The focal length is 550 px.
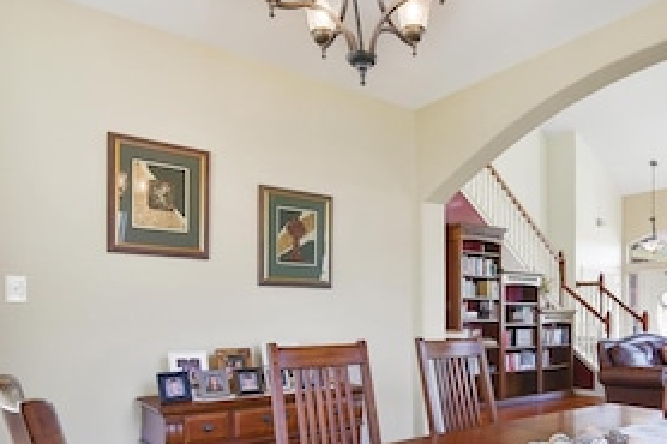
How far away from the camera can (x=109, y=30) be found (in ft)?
10.3

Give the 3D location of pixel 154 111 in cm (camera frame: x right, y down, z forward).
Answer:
(-85, -51, 318)

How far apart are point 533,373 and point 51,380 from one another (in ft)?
18.4

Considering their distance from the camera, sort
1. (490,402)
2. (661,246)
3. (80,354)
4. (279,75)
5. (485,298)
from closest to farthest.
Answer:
(490,402)
(80,354)
(279,75)
(485,298)
(661,246)

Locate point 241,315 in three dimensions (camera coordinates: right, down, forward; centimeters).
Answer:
(-48, 56, 322)

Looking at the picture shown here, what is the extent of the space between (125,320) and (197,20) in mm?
1539

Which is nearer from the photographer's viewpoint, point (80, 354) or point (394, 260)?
point (80, 354)

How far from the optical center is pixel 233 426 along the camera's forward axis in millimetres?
2664

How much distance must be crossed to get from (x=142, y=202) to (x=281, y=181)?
784 mm

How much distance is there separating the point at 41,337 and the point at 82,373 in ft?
0.77

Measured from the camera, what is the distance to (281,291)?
3361 mm

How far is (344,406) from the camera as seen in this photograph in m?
1.89

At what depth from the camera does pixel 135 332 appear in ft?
9.65

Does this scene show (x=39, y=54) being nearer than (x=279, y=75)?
Yes

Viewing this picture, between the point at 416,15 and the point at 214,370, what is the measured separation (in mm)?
1951

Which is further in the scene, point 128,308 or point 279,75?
point 279,75

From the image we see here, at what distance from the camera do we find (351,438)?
72.7 inches

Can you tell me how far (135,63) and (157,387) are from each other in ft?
5.35

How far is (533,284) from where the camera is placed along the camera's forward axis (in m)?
6.80

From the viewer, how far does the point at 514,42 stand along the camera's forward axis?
3025 millimetres

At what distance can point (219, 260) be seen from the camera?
126 inches

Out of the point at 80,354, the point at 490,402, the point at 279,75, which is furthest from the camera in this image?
the point at 279,75

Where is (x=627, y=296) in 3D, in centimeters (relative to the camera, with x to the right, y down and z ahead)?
(508, 129, 859)
